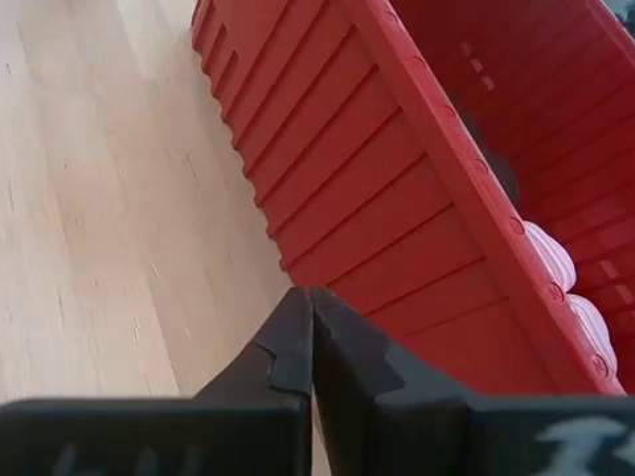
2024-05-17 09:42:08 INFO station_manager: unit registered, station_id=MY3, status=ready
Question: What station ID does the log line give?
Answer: MY3

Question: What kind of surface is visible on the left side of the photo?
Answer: A light wood-look surface

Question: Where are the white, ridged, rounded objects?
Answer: Inside the red container

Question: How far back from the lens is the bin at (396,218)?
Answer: 25.4 cm.

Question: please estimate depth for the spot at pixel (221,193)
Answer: 36.5 cm.

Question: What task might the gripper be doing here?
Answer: Possibly picking from or placing into a container

